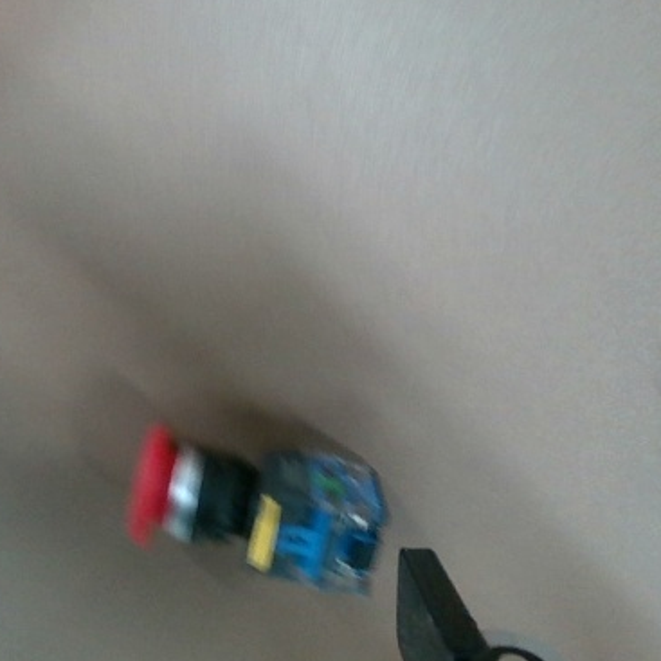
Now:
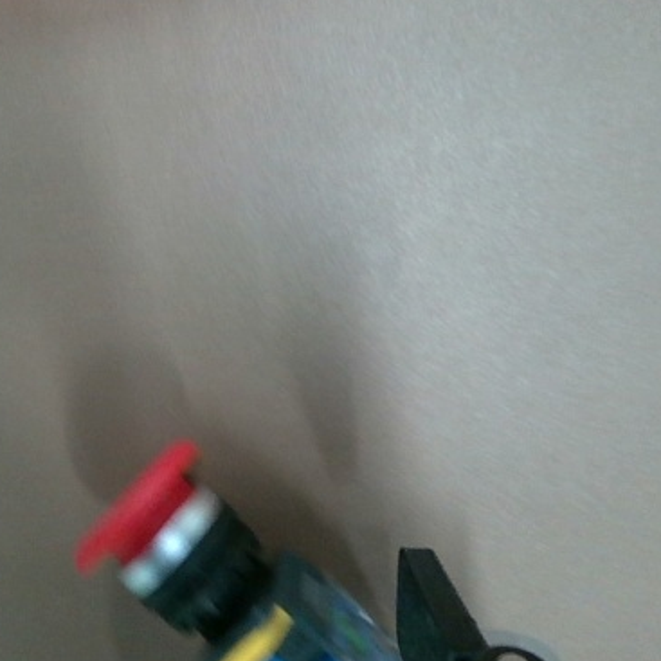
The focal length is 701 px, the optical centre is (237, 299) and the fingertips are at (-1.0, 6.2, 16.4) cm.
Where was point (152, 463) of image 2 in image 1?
[139, 451]
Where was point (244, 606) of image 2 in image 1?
[247, 507]
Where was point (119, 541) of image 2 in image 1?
[148, 512]
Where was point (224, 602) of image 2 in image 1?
[235, 511]
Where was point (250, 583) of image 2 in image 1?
[243, 490]
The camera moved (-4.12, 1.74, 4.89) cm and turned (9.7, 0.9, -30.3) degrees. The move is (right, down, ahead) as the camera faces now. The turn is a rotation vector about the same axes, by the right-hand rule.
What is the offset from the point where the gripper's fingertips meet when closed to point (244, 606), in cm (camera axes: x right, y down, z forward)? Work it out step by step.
Same point in image 1: (247, 507)
Lens distortion: small
With the camera's turn undone = (247, 507) rotated by (-9.7, -0.9, 30.3) degrees = (91, 610)
Parallax in x = 91 - 244 = -153 px
Pixels from centre = 91 - 237 = -146 px
Depth = (focal length * move right - pixels from centre * move ahead) / parallax = (701 * (-4.12) - (-146) * 4.89) / (-153) = (-2888.12 - (-713.94)) / (-153) = -2174.18 / (-153) = 14.2 cm
Right of the camera = (x - centre x) * depth / focal length = (244 - 237) * 14.2 / 701 = 0.1 cm
Down from the camera = (y - centre y) * depth / focal length = (606 - 299) * 14.2 / 701 = 6.2 cm
From the fingertips = (right, down, depth) - fingertips = (0.1, 6.2, 14.2) - (-1.0, 6.2, 16.4) = (1.1, 0.0, -2.2) cm
Between the fingers? yes
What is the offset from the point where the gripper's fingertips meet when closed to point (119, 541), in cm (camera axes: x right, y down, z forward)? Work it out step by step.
Same point in image 1: (148, 512)
Lens distortion: small
With the camera's turn undone = (148, 512) rotated by (-9.7, -0.9, 30.3) degrees = (-2, 561)
Parallax in x = -2 - 119 = -121 px
Pixels from centre = -2 - 237 = -239 px
Depth = (focal length * move right - pixels from centre * move ahead) / parallax = (701 * (-4.12) - (-239) * 4.89) / (-121) = (-2888.12 - (-1168.71)) / (-121) = -1719.41 / (-121) = 14.2 cm
Right of the camera = (x - centre x) * depth / focal length = (119 - 237) * 14.2 / 701 = -2.4 cm
Down from the camera = (y - centre y) * depth / focal length = (541 - 299) * 14.2 / 701 = 4.9 cm
From the fingertips = (right, down, depth) - fingertips = (-2.4, 4.9, 14.2) - (-1.0, 6.2, 16.4) = (-1.4, -1.3, -2.2) cm
Between the fingers? maybe
